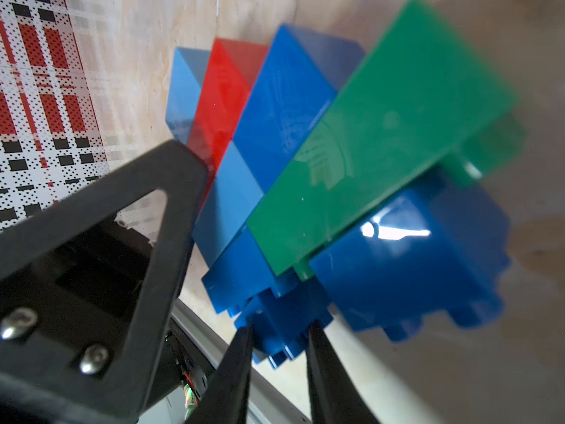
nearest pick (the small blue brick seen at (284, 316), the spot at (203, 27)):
small blue brick seen at (284, 316)
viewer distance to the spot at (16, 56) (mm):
426
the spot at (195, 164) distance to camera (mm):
80
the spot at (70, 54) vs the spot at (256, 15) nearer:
spot at (256, 15)
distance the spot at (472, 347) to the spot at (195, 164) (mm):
100
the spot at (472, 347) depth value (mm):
70
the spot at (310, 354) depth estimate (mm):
84
